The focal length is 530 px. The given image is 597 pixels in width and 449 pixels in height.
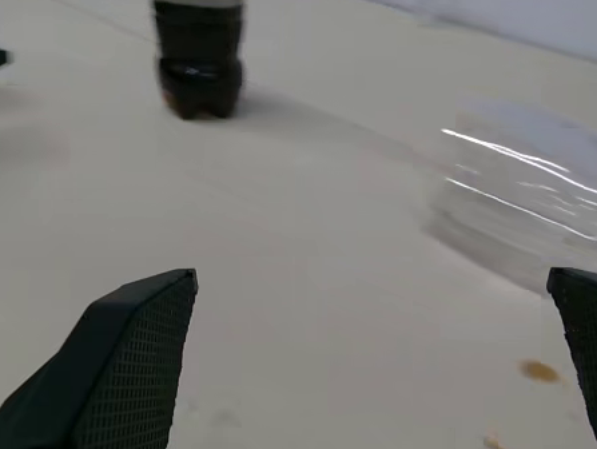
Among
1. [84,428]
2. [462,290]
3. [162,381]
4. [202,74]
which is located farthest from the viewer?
[202,74]

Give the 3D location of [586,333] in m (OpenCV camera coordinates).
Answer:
(0.049, 0.019, 0.088)

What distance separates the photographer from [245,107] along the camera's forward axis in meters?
0.402

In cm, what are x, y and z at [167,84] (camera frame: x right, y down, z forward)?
(-8.8, -9.4, 36.1)

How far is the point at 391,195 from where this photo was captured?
1.016 feet

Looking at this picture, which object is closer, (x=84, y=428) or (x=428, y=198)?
(x=84, y=428)

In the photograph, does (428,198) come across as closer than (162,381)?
No

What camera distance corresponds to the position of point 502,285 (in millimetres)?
249

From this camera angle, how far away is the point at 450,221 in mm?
285

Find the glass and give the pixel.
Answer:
(540, 202)

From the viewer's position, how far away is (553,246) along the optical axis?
246mm

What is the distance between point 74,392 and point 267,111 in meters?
0.356

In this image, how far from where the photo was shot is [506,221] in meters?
0.258

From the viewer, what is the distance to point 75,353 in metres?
0.067

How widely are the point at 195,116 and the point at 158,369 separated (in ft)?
1.047

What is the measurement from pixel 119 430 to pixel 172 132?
1.014 ft

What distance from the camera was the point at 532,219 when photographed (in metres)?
0.248
